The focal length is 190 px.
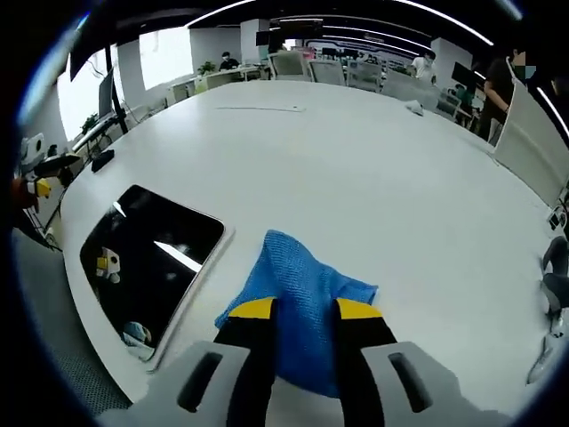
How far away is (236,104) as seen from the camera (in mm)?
484

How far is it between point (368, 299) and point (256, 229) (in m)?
0.112

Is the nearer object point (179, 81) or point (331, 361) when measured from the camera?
point (331, 361)

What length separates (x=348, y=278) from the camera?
4.77 inches

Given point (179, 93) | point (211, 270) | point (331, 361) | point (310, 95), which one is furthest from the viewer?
point (179, 93)

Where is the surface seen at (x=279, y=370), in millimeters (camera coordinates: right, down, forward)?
(-8, 93, 84)

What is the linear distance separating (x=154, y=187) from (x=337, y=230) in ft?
0.838

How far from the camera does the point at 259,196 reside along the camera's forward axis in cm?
20.0

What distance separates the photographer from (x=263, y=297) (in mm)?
105

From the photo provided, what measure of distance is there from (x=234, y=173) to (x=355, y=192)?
152mm

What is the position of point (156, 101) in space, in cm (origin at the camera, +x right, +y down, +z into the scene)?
(-318.9, -264.2, 285.2)

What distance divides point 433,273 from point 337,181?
151 mm

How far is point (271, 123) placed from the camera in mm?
351

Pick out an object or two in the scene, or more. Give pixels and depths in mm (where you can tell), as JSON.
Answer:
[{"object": "mirror", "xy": [147, 260]}, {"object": "dark headset", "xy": [551, 276]}, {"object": "blue cleaning cloth", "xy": [306, 276], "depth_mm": 103}]

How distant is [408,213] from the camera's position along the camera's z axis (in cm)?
18.5

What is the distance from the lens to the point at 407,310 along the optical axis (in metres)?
0.116

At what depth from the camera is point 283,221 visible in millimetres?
177

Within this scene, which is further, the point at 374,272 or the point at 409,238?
the point at 409,238
